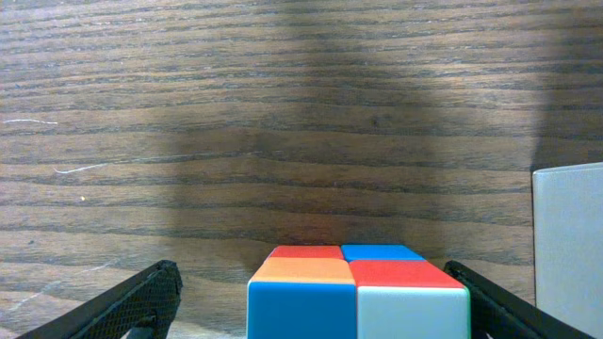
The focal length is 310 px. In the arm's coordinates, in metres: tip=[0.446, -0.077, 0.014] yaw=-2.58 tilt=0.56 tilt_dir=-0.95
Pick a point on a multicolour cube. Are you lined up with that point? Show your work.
Multicolour cube: at (354, 291)
Where the gripper would land: (300, 278)
Error right in the picture ≈ 0.013 m
Error up in the picture ≈ 0.005 m (as if seen from straight overhead; perspective puts the point's pixel below the landing spot)
Picture right, in the arm's axes = (cos(yaw), sin(yaw)) = (cos(-2.58), sin(-2.58)) = (-0.846, -0.533)
Picture up, in the arm's axes = (-sin(yaw), cos(yaw)) = (0.533, -0.846)
Move = error right × picture right + error up × picture up = 0.013 × (-0.846, -0.533) + 0.005 × (0.533, -0.846) = (-0.008, -0.011) m
Target = tip + move = (0.446, -0.077) + (-0.008, -0.011) = (0.438, -0.088) m
Distance to move = √((-0.008)² + (-0.011)²) = 0.014 m
Lined up (within 0.02 m)? 0.014 < 0.02, so yes
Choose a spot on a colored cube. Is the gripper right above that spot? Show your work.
Colored cube: at (413, 300)
Where the gripper would land: (300, 278)
Error right in the picture ≈ 0.025 m
Error up in the picture ≈ 0.003 m
Picture right, in the arm's axes = (cos(yaw), sin(yaw)) = (cos(-2.58), sin(-2.58)) = (-0.846, -0.533)
Picture up, in the arm's axes = (-sin(yaw), cos(yaw)) = (0.533, -0.846)
Move = error right × picture right + error up × picture up = 0.025 × (-0.846, -0.533) + 0.003 × (0.533, -0.846) = (-0.020, -0.016) m
Target = tip + move = (0.446, -0.077) + (-0.020, -0.016) = (0.426, -0.093) m
Distance to move = √((-0.020)² + (-0.016)²) = 0.026 m
Lined up (within 0.02 m)? 0.026 ≥ 0.02, so no
